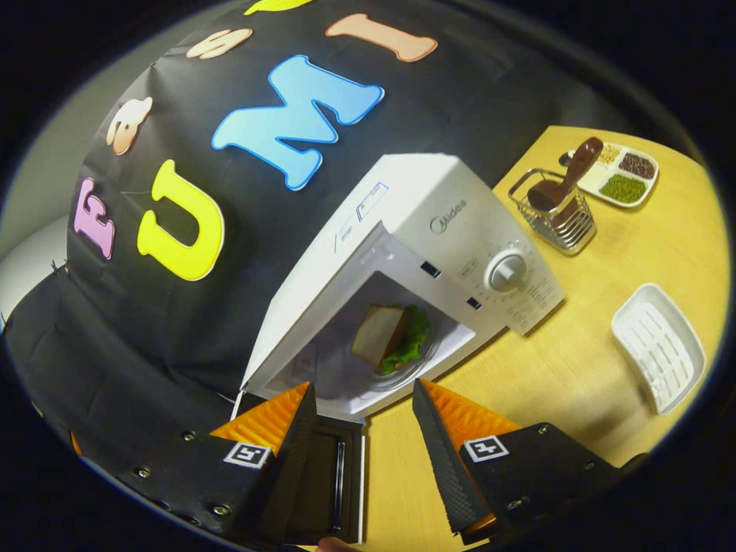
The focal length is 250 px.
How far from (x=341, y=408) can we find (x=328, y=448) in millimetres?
95

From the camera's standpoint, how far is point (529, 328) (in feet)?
0.815

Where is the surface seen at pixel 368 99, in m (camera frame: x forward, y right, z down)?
(0.413, 0.005, -0.444)

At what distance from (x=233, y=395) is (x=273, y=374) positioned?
0.610 meters

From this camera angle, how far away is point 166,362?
602mm

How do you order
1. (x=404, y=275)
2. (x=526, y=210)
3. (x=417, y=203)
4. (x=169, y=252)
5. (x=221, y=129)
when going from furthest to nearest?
(x=169, y=252) > (x=221, y=129) > (x=526, y=210) > (x=404, y=275) > (x=417, y=203)

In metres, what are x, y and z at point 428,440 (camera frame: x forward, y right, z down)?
(0.089, 0.030, 0.088)

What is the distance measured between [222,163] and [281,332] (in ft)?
1.592

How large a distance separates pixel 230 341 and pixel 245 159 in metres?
0.572

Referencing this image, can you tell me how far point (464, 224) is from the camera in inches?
6.54

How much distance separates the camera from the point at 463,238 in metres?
0.172

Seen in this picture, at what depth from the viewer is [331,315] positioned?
233 mm

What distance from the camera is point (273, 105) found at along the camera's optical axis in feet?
1.312

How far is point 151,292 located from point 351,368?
0.654m

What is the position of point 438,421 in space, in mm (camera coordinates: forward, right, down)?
(89, 32, 73)

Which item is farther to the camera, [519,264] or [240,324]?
[240,324]

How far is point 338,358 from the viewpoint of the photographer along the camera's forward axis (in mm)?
500

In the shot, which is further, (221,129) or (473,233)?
(221,129)

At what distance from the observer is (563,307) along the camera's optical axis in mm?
238

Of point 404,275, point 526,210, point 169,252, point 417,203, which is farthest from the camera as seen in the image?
point 169,252

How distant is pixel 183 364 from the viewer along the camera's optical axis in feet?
2.014

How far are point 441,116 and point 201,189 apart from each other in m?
0.594

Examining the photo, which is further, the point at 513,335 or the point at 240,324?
the point at 240,324
